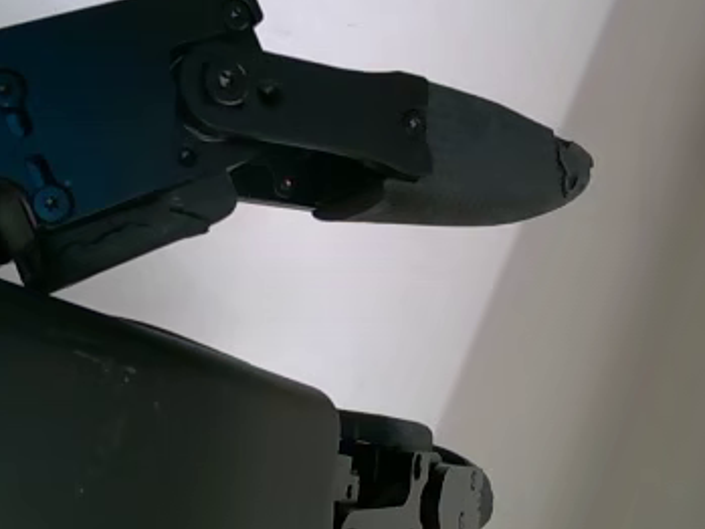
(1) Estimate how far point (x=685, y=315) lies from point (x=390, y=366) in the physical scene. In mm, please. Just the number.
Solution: 527
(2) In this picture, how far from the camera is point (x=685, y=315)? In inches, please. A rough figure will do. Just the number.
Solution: 37
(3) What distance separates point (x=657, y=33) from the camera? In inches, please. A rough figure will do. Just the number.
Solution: 42
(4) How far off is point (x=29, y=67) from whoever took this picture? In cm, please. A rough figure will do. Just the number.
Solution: 8
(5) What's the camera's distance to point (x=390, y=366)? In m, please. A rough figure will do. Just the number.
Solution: 0.56
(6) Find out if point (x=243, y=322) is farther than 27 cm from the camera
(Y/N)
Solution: Y
